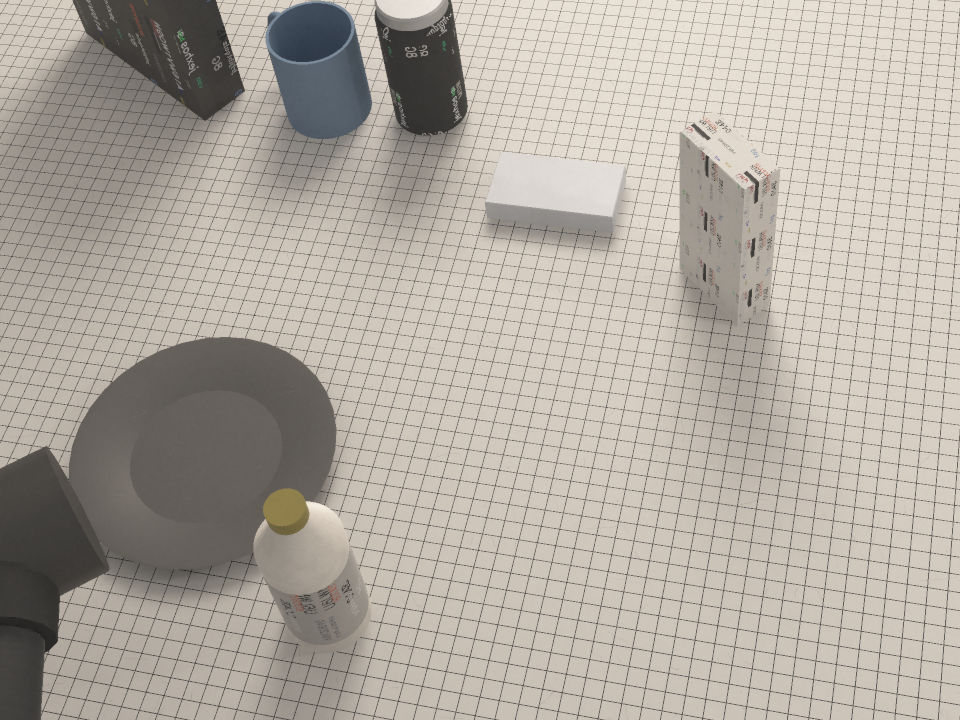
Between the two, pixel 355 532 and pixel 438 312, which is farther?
pixel 438 312

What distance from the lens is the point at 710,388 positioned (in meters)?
1.289

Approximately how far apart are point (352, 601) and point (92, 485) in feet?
0.898

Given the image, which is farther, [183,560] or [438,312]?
[438,312]

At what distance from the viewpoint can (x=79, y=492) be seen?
4.192 ft

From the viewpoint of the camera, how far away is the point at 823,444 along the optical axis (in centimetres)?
124.7

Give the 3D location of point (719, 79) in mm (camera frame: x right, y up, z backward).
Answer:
(231, 271, -1490)

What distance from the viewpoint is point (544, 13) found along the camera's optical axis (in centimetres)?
156.8

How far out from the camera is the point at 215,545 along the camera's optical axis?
123.8 centimetres

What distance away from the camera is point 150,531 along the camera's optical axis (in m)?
1.255

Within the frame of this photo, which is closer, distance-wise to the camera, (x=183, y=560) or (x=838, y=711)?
(x=838, y=711)

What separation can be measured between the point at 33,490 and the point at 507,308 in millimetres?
482

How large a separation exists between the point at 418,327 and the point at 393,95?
24.6 centimetres

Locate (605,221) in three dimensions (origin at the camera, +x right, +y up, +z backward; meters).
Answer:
(0.112, 0.124, -1.383)

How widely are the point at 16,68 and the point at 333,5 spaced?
0.374 meters

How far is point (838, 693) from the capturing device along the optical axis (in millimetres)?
1126

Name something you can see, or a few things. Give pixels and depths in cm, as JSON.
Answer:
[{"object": "plate", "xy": [200, 450], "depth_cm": 130.2}, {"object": "bottle", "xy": [311, 572], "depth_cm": 109.0}]

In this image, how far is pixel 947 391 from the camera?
126.3 cm
